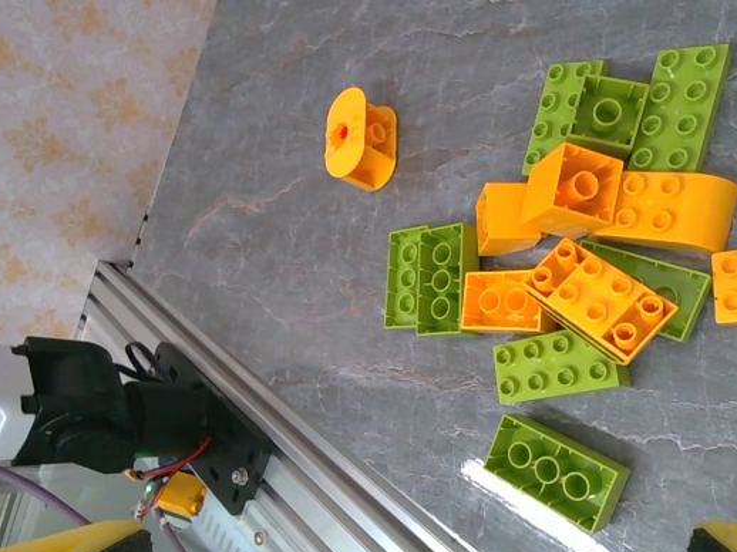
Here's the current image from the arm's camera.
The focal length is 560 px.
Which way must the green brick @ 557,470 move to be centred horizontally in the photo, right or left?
left
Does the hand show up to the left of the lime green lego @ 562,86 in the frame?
yes
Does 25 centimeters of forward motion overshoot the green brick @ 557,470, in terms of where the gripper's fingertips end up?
yes
